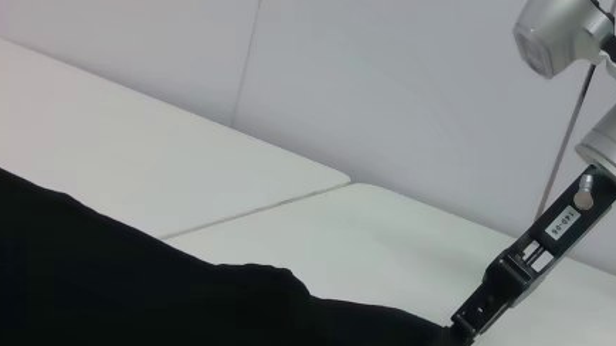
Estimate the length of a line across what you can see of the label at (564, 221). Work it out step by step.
Real span ≈ 2.0 cm
Endpoints: (550, 236), (576, 210)
Apparent span = √((576 − 550)² + (236 − 210)²) = 37 px
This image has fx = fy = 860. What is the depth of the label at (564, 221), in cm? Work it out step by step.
Depth = focal length × real span ÷ apparent span = 860 × 2.0 ÷ 37 = 46.5 cm
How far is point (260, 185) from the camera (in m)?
0.80
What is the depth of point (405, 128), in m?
0.89
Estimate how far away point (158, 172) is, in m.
0.76
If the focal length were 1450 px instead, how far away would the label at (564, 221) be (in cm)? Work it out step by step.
Depth = focal length × real span ÷ apparent span = 1450 × 2.0 ÷ 37 = 78.4 cm
